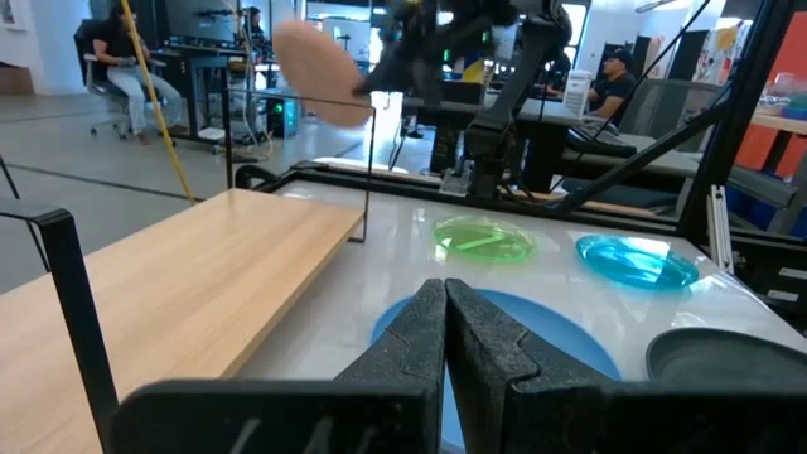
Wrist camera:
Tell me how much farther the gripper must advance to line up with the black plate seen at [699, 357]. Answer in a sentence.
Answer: I'd say 0.214 meters.
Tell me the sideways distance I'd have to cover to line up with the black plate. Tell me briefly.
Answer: About 0.258 meters right.
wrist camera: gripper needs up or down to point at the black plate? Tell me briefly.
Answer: Down, as the camera sees it.
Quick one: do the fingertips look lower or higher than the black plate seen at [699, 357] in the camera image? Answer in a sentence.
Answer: In the camera image, the fingertips appear higher than the black plate seen at [699, 357].
